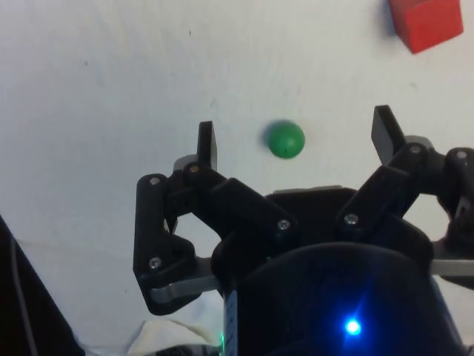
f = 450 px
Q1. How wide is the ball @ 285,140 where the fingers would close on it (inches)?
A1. Approximately 1.6 inches.

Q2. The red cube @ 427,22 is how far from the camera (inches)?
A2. Approximately 16.4 inches.

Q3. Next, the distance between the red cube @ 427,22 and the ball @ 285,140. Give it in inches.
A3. Approximately 7.1 inches.

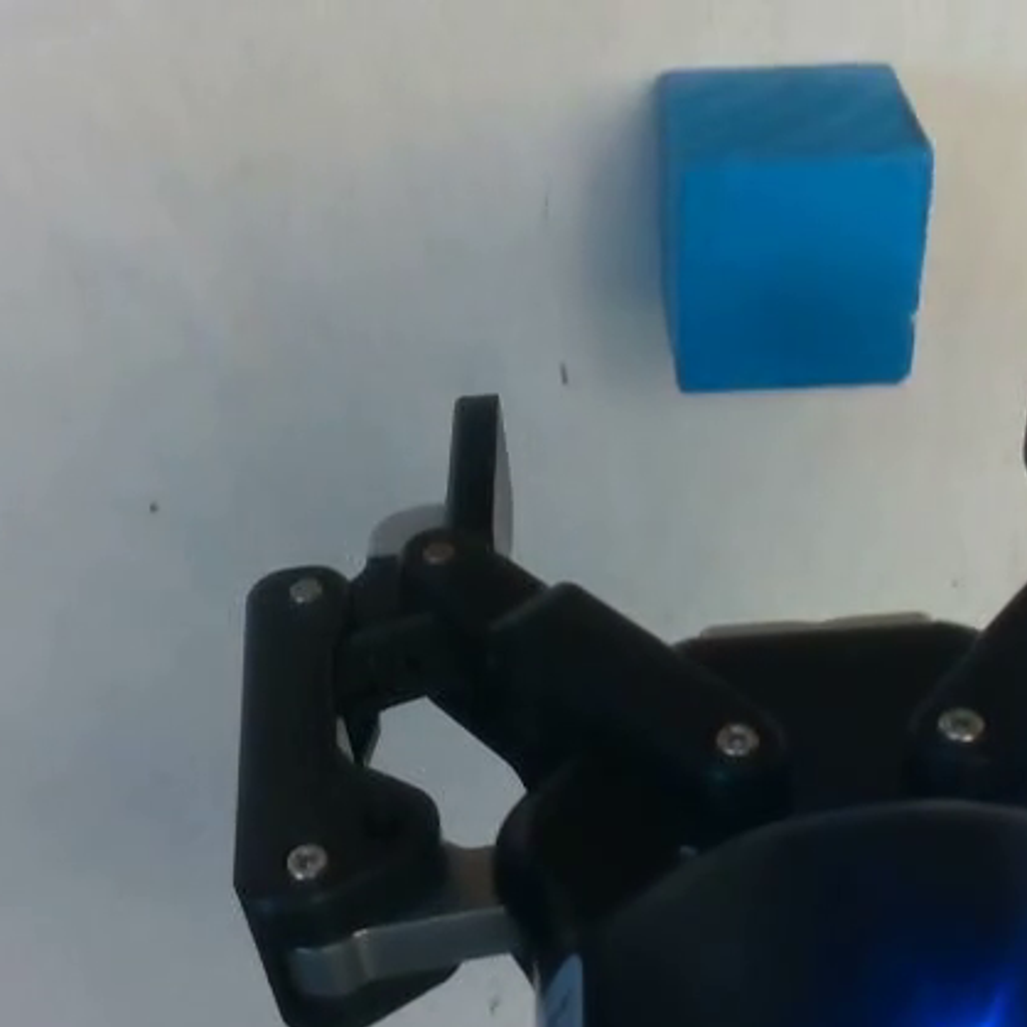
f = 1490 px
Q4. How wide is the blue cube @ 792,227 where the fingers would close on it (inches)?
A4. Approximately 2.0 inches.

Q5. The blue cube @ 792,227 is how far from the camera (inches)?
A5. Approximately 11.2 inches.

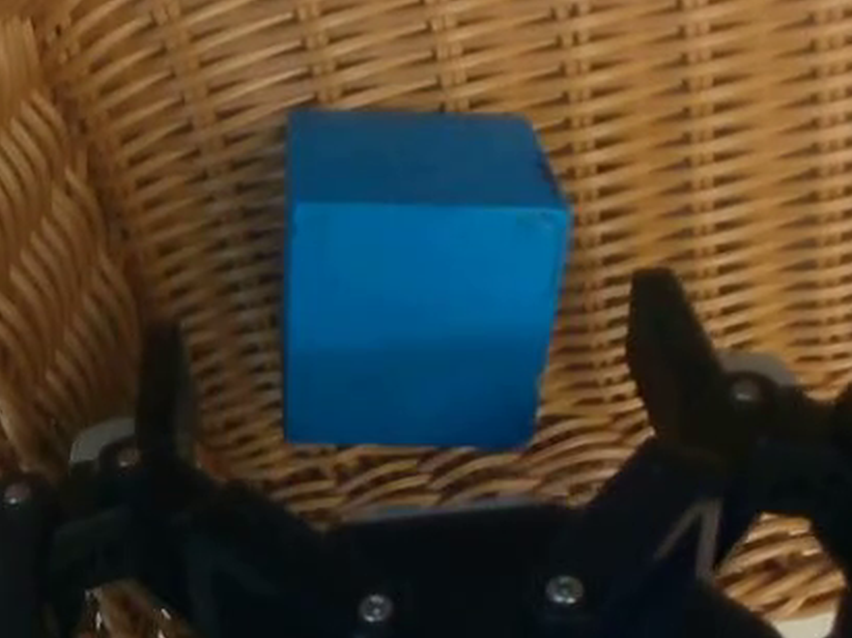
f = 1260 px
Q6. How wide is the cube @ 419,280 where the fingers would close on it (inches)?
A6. Approximately 2.0 inches.

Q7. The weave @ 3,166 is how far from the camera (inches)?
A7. Approximately 9.7 inches.

